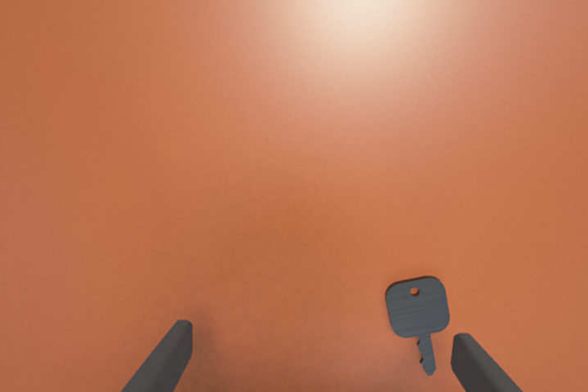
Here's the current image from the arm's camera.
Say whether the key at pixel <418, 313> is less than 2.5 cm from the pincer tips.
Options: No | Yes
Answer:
No
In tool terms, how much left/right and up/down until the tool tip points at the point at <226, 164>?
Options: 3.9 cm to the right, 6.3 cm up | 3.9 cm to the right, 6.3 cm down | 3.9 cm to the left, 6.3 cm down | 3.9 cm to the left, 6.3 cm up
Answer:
3.9 cm to the left, 6.3 cm up
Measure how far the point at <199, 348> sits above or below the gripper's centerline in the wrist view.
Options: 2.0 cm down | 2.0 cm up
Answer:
2.0 cm down
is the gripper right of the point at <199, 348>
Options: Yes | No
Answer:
Yes
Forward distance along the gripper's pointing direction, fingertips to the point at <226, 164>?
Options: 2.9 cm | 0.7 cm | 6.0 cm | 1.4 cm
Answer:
2.9 cm
